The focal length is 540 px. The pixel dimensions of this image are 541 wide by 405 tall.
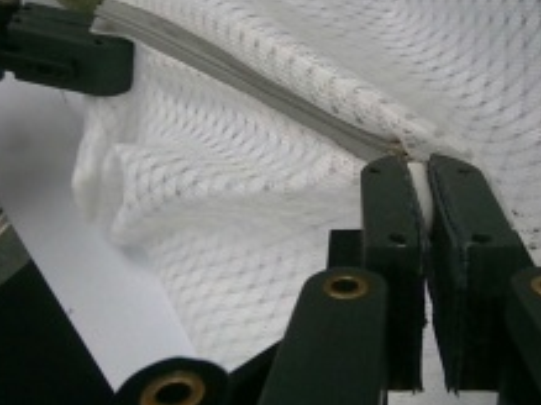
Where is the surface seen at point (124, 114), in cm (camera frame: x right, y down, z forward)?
(-5.4, -3.4, 21.5)

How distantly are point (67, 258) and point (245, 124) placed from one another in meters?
0.105

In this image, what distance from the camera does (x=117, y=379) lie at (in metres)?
0.195

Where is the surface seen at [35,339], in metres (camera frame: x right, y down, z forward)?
(-0.118, 0.070, 0.308)

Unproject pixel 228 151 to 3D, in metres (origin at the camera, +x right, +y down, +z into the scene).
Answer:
(-0.013, -0.017, 0.180)

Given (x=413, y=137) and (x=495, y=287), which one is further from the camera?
(x=413, y=137)

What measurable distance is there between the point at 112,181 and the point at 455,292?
163 mm

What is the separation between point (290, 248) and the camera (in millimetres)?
164

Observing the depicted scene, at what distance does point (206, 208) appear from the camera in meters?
0.179

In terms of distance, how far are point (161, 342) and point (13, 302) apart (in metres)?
0.171

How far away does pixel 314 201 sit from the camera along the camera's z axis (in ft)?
0.501

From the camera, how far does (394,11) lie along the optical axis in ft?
0.649

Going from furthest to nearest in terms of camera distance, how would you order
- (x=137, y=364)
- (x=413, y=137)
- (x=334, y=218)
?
1. (x=137, y=364)
2. (x=334, y=218)
3. (x=413, y=137)

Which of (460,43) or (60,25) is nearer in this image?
(460,43)

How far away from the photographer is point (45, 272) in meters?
0.238

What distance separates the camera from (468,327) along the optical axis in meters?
0.072

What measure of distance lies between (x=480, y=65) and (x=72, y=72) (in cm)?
14.4

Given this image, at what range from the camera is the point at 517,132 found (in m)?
0.153

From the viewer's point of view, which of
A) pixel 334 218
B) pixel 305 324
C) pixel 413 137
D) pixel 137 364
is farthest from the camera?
pixel 137 364

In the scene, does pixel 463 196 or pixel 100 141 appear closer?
pixel 463 196

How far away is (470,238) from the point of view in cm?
7.3

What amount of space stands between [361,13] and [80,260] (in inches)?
5.82
